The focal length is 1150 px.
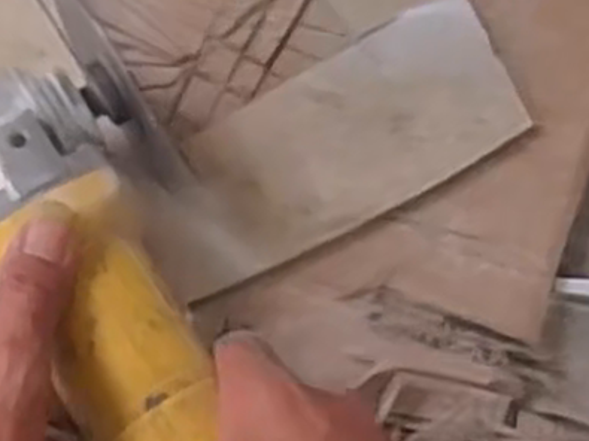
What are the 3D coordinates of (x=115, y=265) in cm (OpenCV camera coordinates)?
(-6.7, 1.7, 43.1)

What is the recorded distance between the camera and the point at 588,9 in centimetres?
56.6

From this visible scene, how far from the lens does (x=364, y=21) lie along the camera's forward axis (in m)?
0.56

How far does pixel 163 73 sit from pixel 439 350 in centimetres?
18.1

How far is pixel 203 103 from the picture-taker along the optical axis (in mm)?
547

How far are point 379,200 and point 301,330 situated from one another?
0.07 metres

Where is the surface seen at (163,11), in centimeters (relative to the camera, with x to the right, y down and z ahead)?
(-6.4, -10.1, 55.1)

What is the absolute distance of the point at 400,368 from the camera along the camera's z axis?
494mm

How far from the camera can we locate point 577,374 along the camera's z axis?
0.53 metres

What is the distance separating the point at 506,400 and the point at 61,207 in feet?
0.70

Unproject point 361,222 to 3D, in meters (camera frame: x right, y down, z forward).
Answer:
(0.030, 0.001, 0.520)

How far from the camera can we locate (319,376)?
499 millimetres

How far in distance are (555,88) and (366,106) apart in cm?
9.2

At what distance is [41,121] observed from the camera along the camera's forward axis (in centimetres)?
44.7

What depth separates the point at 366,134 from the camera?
53.4 centimetres

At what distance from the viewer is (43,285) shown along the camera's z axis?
40.7 centimetres

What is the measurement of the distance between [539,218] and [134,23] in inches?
8.32

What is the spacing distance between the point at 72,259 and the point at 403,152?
179mm
